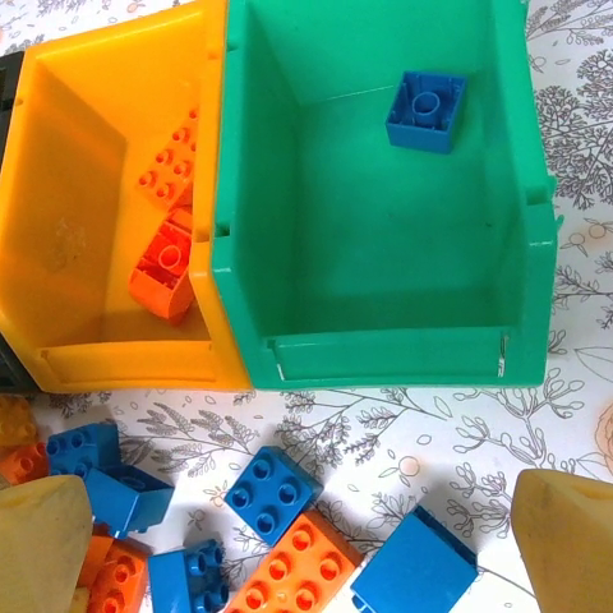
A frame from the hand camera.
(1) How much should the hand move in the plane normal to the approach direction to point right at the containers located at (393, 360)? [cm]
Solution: right by 4.0 cm; down by 3.3 cm
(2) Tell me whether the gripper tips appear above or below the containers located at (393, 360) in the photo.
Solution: below
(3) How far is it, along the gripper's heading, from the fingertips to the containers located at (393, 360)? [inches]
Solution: 4.1 in
